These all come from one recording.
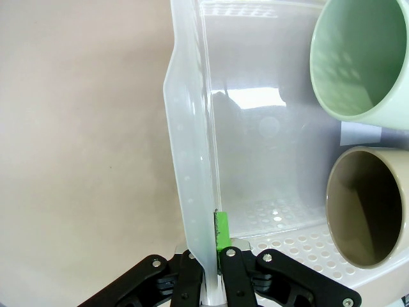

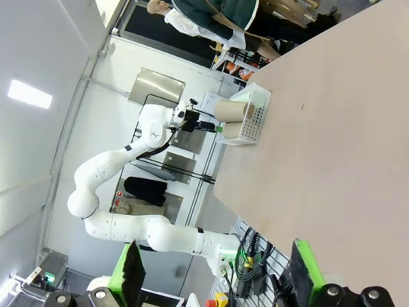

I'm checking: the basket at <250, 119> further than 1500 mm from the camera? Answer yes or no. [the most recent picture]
no
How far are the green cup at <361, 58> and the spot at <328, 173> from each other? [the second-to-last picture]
around 103 mm
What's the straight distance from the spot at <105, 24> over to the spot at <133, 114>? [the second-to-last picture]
around 70 mm
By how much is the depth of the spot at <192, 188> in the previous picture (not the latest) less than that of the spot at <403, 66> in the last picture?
287 mm
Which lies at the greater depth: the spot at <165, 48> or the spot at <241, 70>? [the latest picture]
the spot at <165, 48>
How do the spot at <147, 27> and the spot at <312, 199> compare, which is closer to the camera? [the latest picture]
the spot at <312, 199>
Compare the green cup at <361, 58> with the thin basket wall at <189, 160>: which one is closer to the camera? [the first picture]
the thin basket wall
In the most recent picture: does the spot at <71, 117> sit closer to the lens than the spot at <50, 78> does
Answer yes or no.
no
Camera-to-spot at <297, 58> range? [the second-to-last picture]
around 156 mm
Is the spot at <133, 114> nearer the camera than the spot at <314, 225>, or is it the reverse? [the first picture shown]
the spot at <133, 114>
